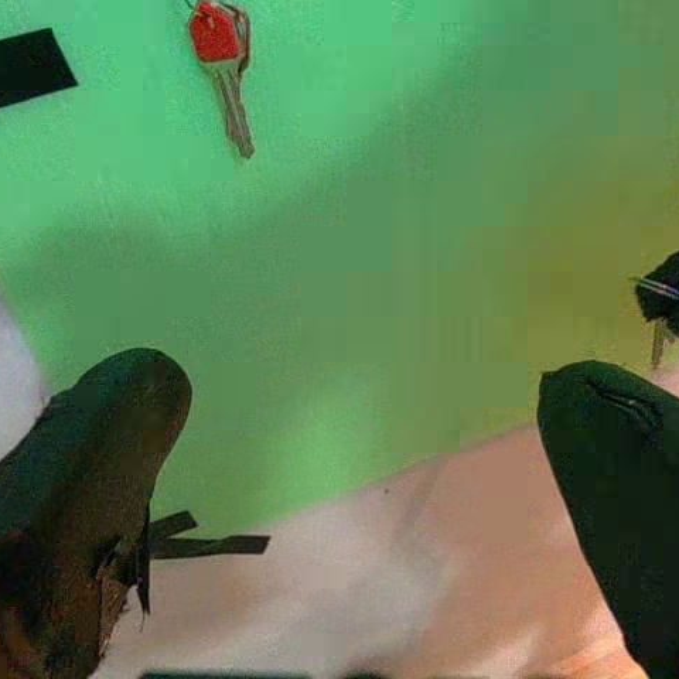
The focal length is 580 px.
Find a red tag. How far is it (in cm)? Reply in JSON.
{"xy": [214, 36], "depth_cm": 19.1}
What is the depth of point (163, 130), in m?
0.205
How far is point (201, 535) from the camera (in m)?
0.340
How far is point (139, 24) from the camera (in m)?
0.184
